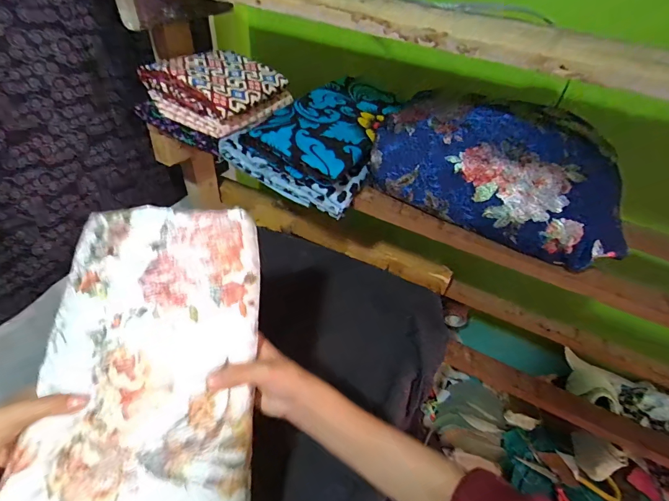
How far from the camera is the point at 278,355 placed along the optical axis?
1.231 ft

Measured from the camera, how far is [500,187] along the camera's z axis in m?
0.419

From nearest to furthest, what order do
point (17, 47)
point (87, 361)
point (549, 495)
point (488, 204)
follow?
point (87, 361)
point (488, 204)
point (17, 47)
point (549, 495)

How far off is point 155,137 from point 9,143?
191 mm

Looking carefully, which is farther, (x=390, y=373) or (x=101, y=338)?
(x=390, y=373)

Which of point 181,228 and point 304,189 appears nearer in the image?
point 181,228

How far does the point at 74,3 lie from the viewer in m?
0.508

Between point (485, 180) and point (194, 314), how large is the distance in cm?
34.7

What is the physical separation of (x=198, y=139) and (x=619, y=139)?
1.947 feet

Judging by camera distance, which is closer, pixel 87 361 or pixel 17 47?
pixel 87 361

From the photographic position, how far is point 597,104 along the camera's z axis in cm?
48.7

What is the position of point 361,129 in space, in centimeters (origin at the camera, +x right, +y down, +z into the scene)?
(4.0, -17.8, 52.6)

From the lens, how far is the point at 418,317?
589 millimetres

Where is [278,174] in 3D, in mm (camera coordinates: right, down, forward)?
(-76, -104, 486)

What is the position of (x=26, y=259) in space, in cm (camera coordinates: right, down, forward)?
(-49.5, 1.3, 58.0)

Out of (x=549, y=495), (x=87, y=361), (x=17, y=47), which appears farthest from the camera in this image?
(x=549, y=495)

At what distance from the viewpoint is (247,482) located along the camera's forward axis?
0.342 meters

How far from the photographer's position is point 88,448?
29.9 cm

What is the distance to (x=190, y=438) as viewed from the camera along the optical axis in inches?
12.45

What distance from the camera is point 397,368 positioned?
0.568 metres

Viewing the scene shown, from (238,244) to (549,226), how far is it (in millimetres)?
338

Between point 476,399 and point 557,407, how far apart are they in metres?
0.203

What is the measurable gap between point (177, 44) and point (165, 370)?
0.541 meters
